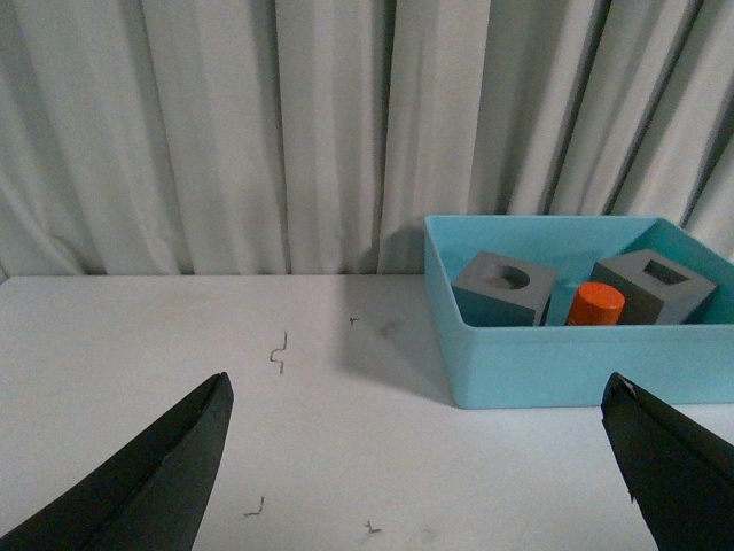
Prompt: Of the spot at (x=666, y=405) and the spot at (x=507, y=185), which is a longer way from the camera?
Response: The spot at (x=507, y=185)

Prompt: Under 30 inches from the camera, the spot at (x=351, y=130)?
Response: Yep

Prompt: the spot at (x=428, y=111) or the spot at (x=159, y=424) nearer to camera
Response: The spot at (x=159, y=424)

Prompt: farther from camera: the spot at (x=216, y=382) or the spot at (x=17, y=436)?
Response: The spot at (x=17, y=436)

